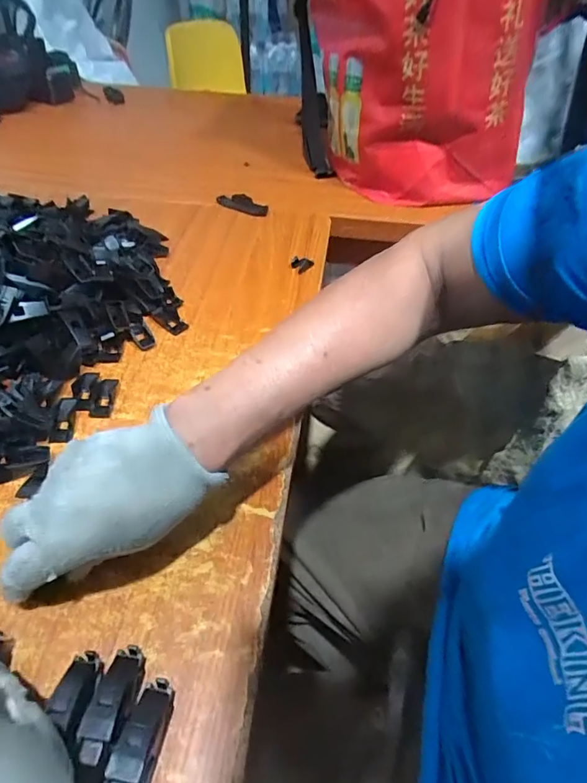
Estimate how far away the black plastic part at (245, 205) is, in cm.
64.9
